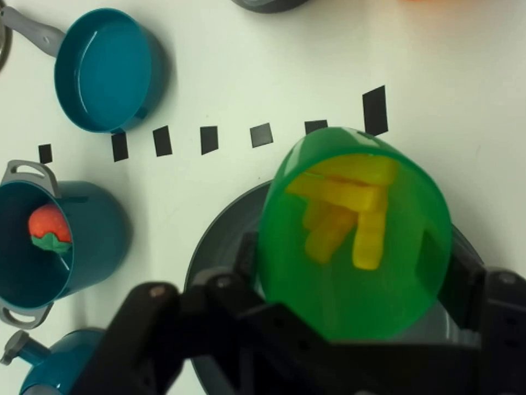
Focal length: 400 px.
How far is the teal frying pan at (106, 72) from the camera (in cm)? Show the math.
Actual size ≈ 9.9 cm
Opposite edges: (54, 77), (135, 21)
Size in the image = √((135 − 54)² + (77 − 21)²) = 98 px
Depth = focal length × actual size ÷ size in the image = 400 × 9.9 ÷ 98 = 40.4 cm
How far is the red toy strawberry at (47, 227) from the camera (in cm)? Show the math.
Actual size ≈ 4.8 cm
Opposite edges: (41, 207), (56, 253)
Size in the image = √((56 − 41)² + (253 − 207)²) = 48 px
Depth = focal length × actual size ÷ size in the image = 400 × 4.8 ÷ 48 = 40.0 cm
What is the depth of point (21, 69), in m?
0.437
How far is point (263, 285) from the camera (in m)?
0.149
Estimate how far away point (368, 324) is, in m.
0.161
